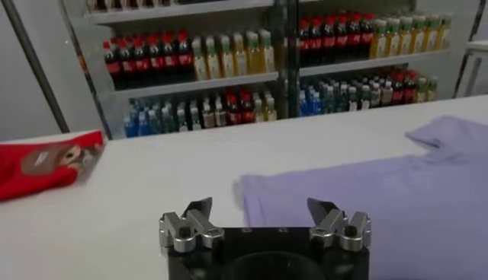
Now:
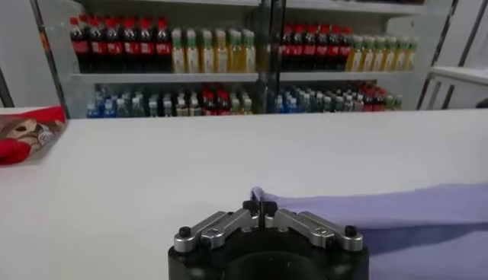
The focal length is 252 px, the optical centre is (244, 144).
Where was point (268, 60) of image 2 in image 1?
[286, 57]
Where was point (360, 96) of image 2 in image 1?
[388, 82]
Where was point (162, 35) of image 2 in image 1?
[183, 46]
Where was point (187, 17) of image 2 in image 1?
[206, 25]
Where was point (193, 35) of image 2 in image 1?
[212, 43]
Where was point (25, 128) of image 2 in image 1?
[72, 154]
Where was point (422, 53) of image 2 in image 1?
[457, 28]
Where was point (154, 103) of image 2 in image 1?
[182, 111]
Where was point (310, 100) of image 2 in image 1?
[334, 92]
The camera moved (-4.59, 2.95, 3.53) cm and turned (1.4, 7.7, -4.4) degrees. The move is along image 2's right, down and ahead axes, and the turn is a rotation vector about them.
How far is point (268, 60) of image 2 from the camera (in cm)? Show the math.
In image 1: (286, 57)
Lens distortion: small
With the camera's turn undone = (286, 57) rotated by (-1.4, -7.7, 4.4) degrees = (258, 67)
Parallax in x = 258 - 268 = -10 px
Pixels from centre = 258 - 244 = 14 px
Depth = (focal length * move right - pixels from centre * move ahead) / parallax = (252 * (-4.59) - 14 * 3.53) / (-10) = (-1156.68 - 49.42) / (-10) = -1206.1 / (-10) = 120.6 cm
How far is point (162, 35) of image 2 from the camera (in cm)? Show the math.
In image 1: (183, 46)
Lens distortion: small
With the camera's turn undone = (183, 46) rotated by (-1.4, -7.7, 4.4) degrees = (154, 43)
Parallax in x = 154 - 162 = -8 px, too small to triangulate
Depth by eye ~ 117.0 cm
